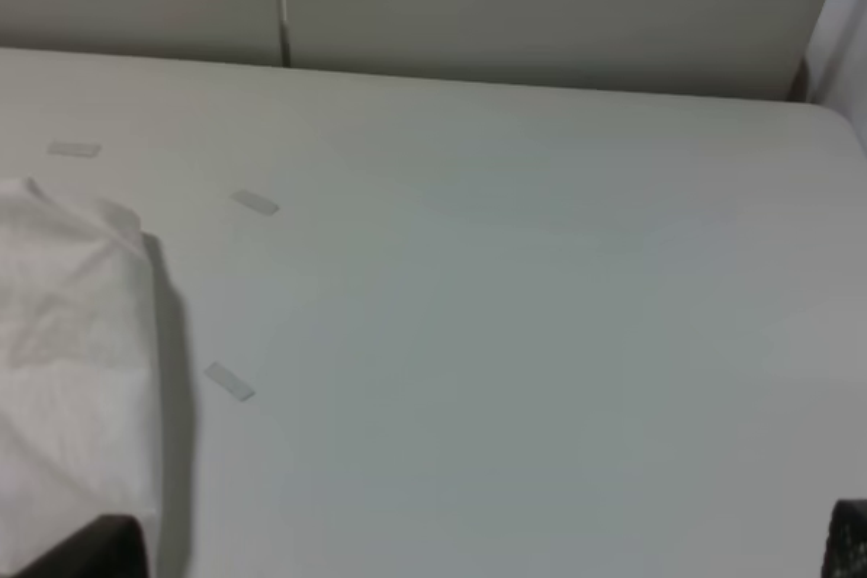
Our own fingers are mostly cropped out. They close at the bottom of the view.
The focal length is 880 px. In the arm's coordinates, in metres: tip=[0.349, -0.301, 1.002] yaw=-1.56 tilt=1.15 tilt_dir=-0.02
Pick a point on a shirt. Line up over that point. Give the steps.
Shirt: pixel (66, 360)
Spot straight below the gripper: below the picture
Error right in the picture: about -0.176 m
Error up in the picture: about 0.251 m
Picture right, in the arm's axes = (cos(yaw), sin(yaw)) = (cos(-1.56), sin(-1.56)) = (0.011, -1.000)
Picture up, in the arm's axes = (-sin(yaw), cos(yaw)) = (1.000, 0.011)
Move = error right * picture right + error up * picture up = -0.176 * (0.011, -1.000) + 0.251 * (1.000, 0.011) = (0.249, 0.179) m
Target = tip + move = (0.349, -0.301) + (0.249, 0.179) = (0.598, -0.122) m
Distance to move = sqrt(0.249^2 + 0.179^2) = 0.307 m
Lined up before moving (within 0.02 m)? 0.307 >= 0.02, so no
